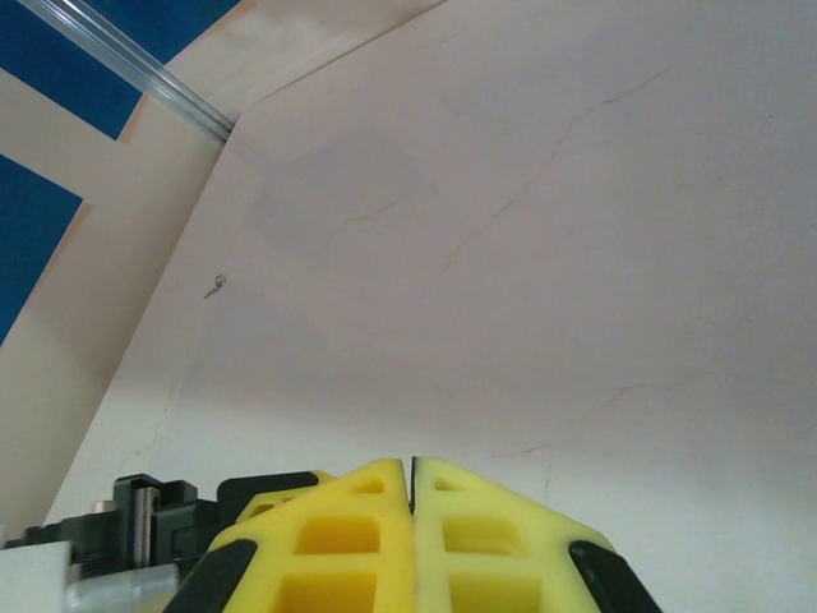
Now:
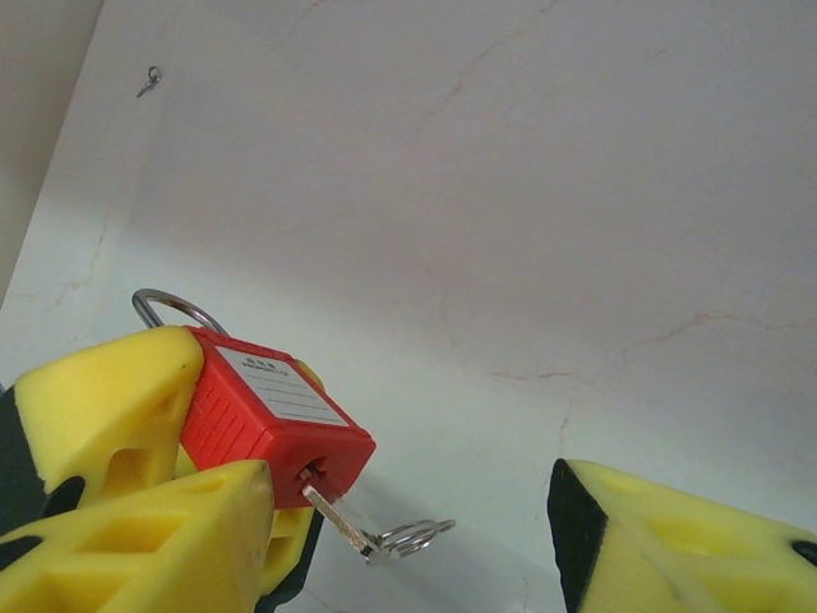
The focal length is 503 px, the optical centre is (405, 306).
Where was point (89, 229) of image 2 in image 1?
[156, 403]
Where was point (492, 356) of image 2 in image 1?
[489, 444]
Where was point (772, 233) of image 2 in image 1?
[656, 328]
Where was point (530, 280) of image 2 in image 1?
[510, 384]
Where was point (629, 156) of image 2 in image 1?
[563, 294]
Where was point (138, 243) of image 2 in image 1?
[200, 408]
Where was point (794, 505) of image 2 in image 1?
[708, 506]
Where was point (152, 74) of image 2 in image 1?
[218, 281]
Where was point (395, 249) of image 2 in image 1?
[411, 379]
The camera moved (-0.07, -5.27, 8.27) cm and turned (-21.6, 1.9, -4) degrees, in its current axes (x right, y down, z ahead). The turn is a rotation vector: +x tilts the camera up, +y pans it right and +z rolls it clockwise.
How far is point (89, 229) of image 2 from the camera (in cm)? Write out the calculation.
In image 1: (156, 403)
Lens distortion: small
With the camera's turn undone = (156, 403) rotated by (21.6, -1.9, 4) degrees = (134, 192)
Parallax in x = 134 - 89 = 45 px
Pixels from centre = 134 - 405 = -271 px
Depth = (focal length * move right - pixels from centre * move ahead) / parallax = (503 * (-0.07) - (-271) * 8.27) / 45 = (-35.21 - (-2241.17)) / 45 = 2205.96 / 45 = 49.0 cm
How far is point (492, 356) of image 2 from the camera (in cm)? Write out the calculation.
In image 1: (489, 444)
Lens distortion: small
With the camera's turn undone = (489, 444) rotated by (21.6, -1.9, 4) degrees = (466, 256)
Parallax in y = 256 - 356 = -100 px
Pixels from centre = 256 - 306 = -50 px
Depth = (focal length * move down - pixels from centre * move ahead) / parallax = (503 * (-5.27) - (-50) * 8.27) / (-100) = (-2650.81 - (-413.5)) / (-100) = -2237.31 / (-100) = 22.4 cm
